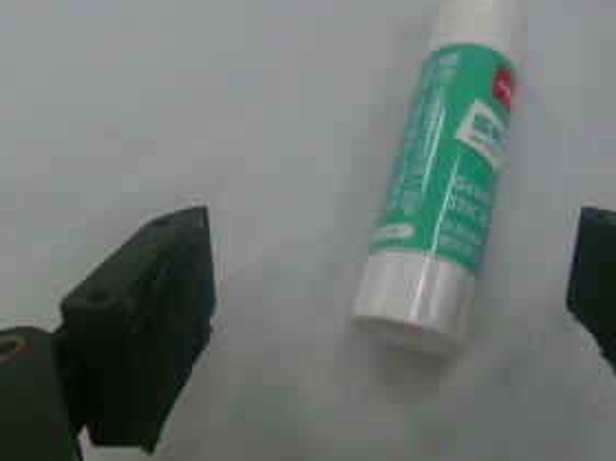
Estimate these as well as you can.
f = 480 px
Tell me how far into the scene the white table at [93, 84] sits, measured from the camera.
Its depth is about 143 mm.
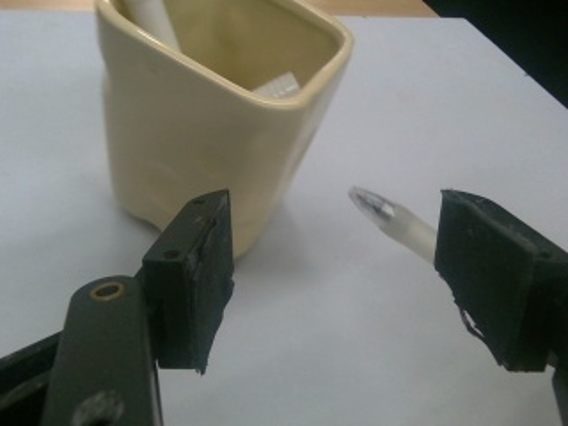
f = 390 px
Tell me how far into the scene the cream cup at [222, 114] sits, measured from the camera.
Its depth is about 129 mm.
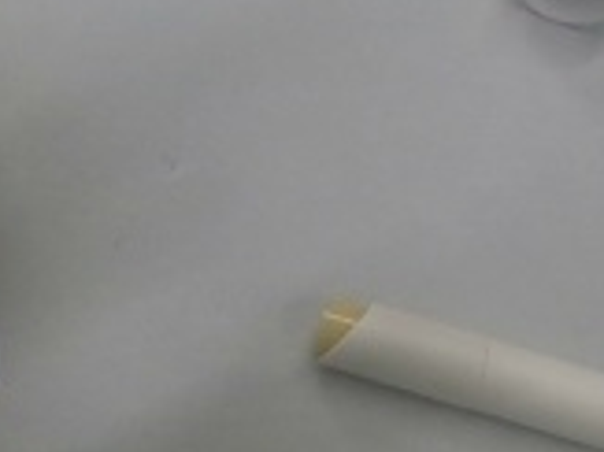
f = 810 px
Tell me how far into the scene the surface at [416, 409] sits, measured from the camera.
Its depth is about 140 mm.
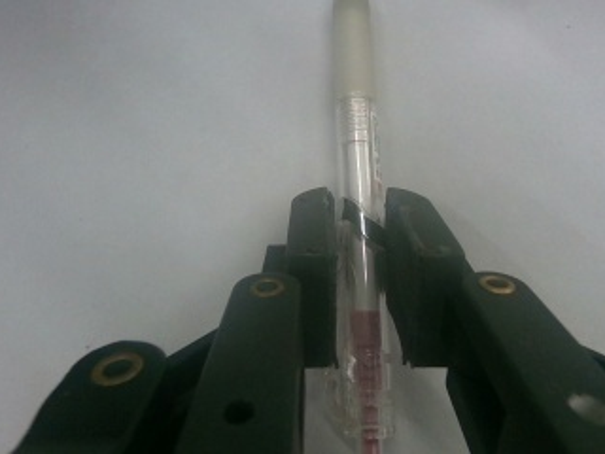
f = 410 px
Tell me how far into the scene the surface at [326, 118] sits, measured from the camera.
Its depth is about 122 mm.
